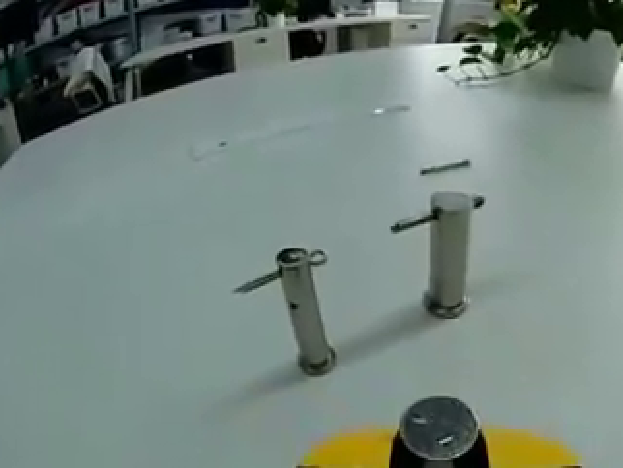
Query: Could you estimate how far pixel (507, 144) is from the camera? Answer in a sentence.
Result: The distance between the lens and pixel (507, 144) is 396 mm.
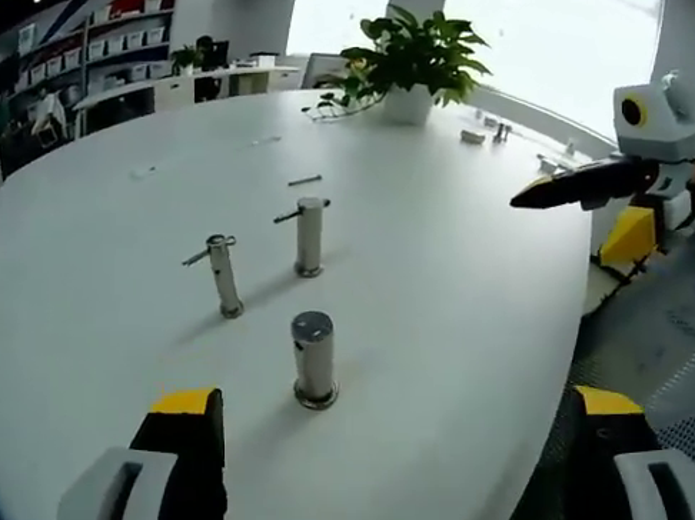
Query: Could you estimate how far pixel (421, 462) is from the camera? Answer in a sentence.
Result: The distance between the lens and pixel (421, 462) is 140 mm.
